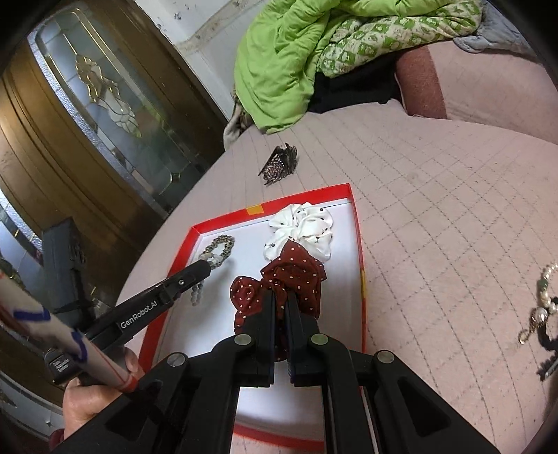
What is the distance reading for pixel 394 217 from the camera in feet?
0.714

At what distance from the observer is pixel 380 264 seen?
193 millimetres

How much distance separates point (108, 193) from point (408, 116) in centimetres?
100.1

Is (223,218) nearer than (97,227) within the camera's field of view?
Yes

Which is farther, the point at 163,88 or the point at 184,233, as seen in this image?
the point at 163,88

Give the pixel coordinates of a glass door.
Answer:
(105, 94)

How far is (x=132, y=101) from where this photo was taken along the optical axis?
24.35 inches

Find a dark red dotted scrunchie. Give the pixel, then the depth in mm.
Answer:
(289, 276), 136 mm

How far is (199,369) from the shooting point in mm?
64

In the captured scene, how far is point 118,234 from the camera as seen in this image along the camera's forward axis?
0.700 metres

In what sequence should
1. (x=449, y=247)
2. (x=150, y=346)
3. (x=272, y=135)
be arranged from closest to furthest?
(x=449, y=247) → (x=150, y=346) → (x=272, y=135)

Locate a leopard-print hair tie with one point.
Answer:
(220, 244)

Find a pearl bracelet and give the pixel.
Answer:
(544, 290)

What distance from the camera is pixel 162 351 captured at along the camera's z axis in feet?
0.773

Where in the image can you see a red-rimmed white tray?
[355,238]

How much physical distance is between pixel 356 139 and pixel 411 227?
0.756 ft

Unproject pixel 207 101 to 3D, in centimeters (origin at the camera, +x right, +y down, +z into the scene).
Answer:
(-34.0, -69.8, 86.7)

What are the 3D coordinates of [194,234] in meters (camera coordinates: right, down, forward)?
(-0.139, -0.012, 0.349)

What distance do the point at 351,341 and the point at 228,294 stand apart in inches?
5.95

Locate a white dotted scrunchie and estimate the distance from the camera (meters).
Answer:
[303,227], 0.218 meters

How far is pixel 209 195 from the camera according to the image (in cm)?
48.4

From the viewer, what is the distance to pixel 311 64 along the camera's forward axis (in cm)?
42.5

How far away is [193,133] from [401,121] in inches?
34.89
